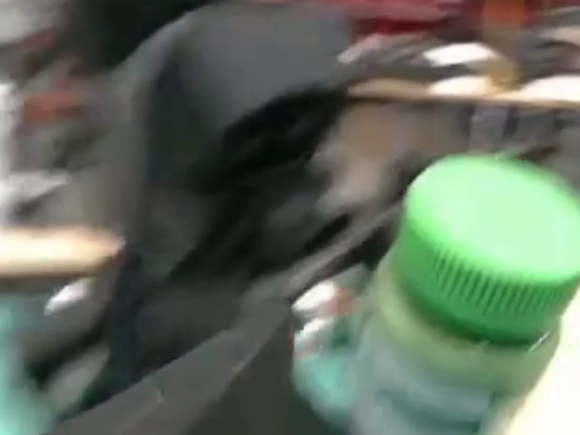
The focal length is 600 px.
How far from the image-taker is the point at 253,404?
8.3 centimetres

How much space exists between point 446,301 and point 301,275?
0.099 meters

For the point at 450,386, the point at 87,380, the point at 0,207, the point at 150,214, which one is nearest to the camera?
the point at 450,386

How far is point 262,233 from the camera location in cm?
20.9

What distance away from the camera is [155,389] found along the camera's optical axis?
74 millimetres

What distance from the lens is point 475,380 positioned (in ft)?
0.412

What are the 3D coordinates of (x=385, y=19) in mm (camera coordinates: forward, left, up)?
(4003, -658, 1345)

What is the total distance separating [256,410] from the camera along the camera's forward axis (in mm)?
85

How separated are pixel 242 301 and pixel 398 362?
67mm

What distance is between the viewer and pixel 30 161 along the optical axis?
9.073 feet

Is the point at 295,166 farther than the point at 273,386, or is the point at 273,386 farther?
the point at 295,166

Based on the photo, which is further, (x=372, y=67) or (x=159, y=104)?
(x=372, y=67)

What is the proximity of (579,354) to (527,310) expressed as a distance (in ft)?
0.953

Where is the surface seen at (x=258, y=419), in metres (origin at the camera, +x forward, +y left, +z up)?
(0.086, 0.004, -0.029)

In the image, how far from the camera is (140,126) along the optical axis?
0.676 feet

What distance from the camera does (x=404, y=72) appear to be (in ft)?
7.710

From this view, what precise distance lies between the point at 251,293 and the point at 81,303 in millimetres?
52

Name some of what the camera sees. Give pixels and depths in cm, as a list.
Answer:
- green bottle [474,321]: 11.9 cm
